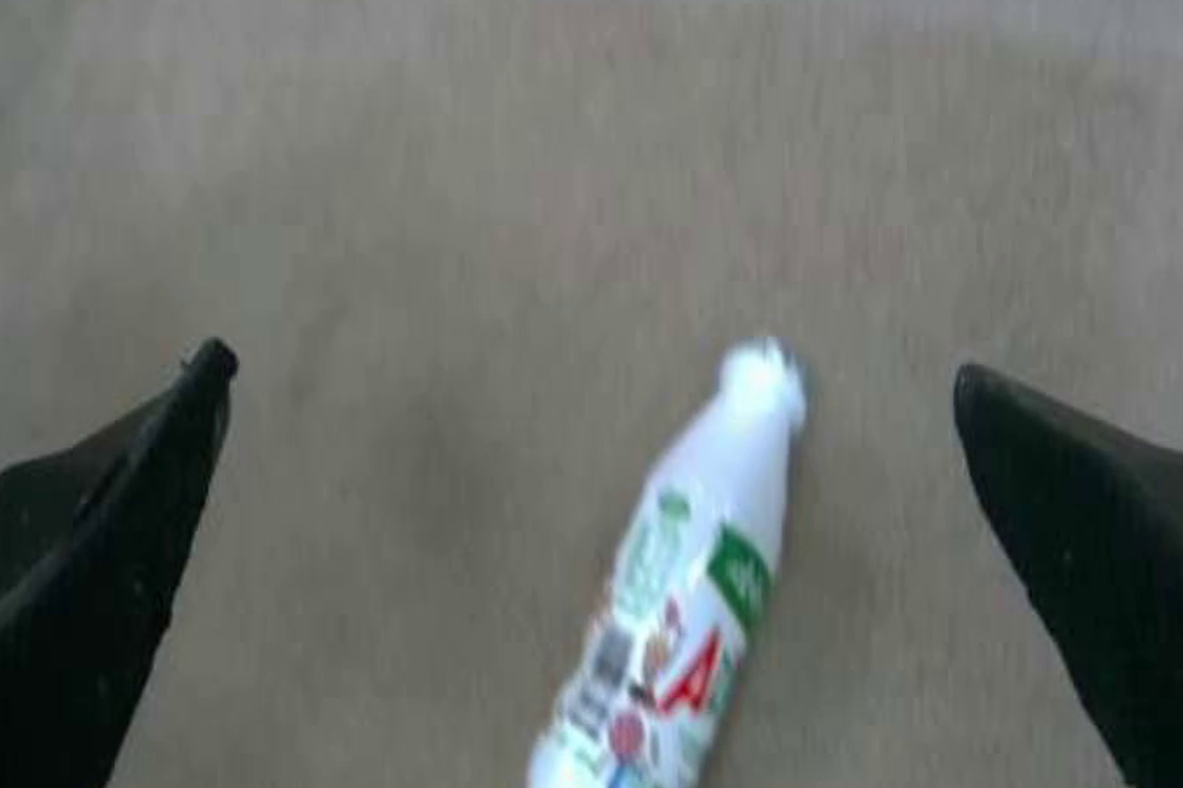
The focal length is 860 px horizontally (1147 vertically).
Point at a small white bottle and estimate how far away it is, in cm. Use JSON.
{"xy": [669, 632], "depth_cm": 24.4}
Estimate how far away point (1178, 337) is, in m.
0.278
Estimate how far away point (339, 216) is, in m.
0.374
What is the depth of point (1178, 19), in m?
0.312
